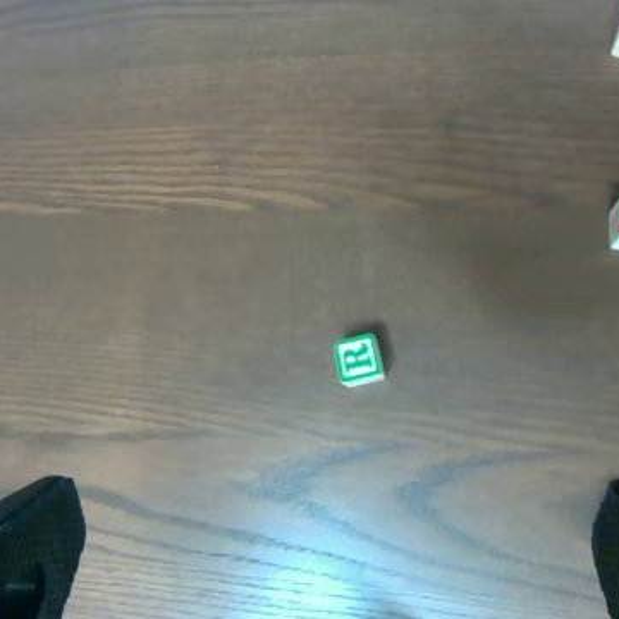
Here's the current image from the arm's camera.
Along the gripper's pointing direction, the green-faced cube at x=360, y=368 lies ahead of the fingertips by 25.8 centimetres.
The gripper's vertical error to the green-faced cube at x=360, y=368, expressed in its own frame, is 13.4 centimetres down.
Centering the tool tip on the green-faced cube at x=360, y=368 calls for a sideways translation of 1.9 centimetres to the right.
